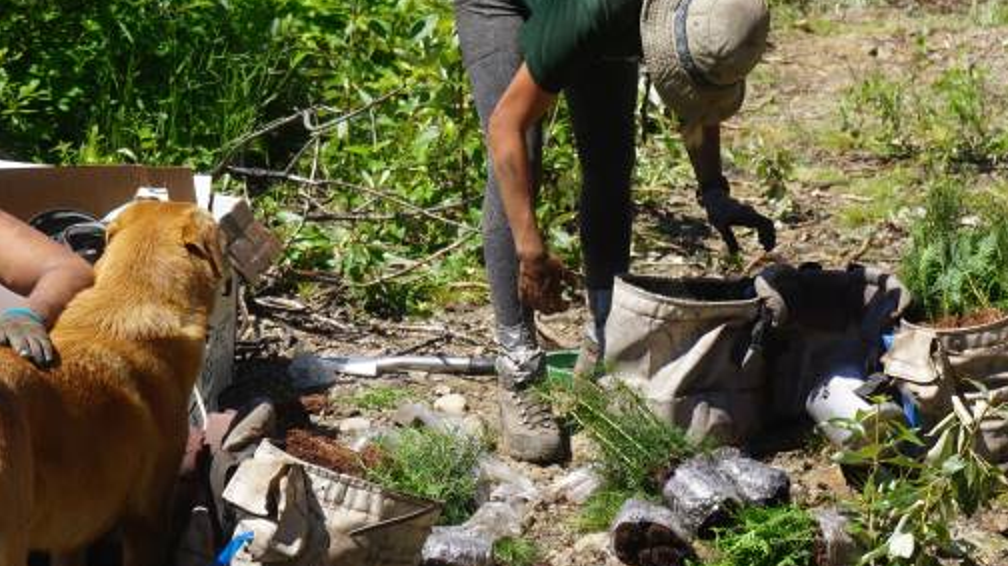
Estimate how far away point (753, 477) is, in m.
4.594
